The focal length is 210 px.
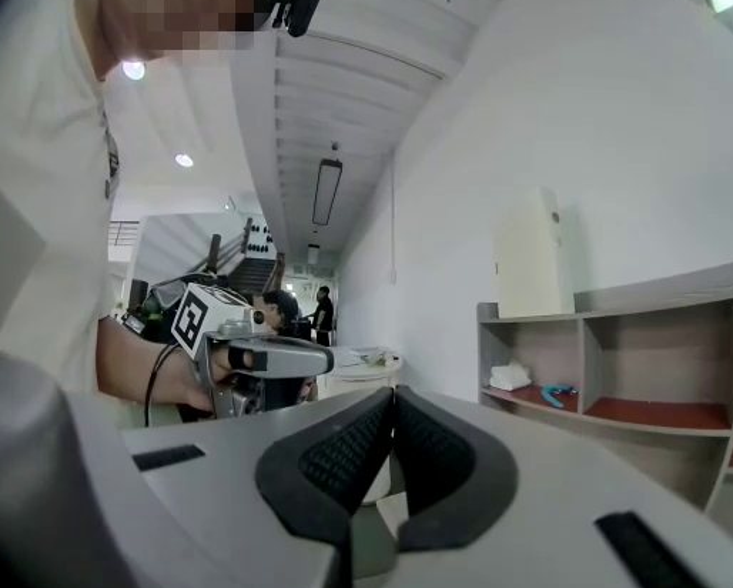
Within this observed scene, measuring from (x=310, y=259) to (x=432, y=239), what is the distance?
3.453 m

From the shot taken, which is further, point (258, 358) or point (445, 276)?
point (445, 276)

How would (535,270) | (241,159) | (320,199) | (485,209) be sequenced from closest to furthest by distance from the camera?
(535,270)
(485,209)
(320,199)
(241,159)

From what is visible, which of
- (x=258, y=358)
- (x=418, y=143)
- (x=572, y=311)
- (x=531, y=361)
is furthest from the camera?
(x=418, y=143)

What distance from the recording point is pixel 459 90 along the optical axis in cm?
87.3

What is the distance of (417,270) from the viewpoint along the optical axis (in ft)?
4.301

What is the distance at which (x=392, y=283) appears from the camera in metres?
1.684

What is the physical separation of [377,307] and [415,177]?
119.6cm

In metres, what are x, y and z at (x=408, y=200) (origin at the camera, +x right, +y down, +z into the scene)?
(0.303, -0.702, 1.498)

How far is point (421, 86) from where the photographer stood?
1169mm

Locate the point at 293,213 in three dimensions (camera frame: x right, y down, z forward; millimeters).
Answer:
(-1206, -1280, 3302)

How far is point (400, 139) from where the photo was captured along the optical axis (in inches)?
68.60

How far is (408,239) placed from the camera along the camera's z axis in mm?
1457

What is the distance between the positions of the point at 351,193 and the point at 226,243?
3816mm

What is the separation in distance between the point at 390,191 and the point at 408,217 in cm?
61.7

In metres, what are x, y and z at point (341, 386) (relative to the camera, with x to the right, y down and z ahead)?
(-0.135, 0.470, 1.066)

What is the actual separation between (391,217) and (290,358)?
1.813 metres

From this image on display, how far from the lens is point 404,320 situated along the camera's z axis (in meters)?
1.449

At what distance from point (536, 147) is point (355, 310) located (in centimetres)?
265.7

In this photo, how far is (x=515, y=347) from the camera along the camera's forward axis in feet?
1.937

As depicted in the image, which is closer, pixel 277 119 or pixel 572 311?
pixel 572 311

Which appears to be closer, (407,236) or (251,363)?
(251,363)

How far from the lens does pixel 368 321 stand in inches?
89.97
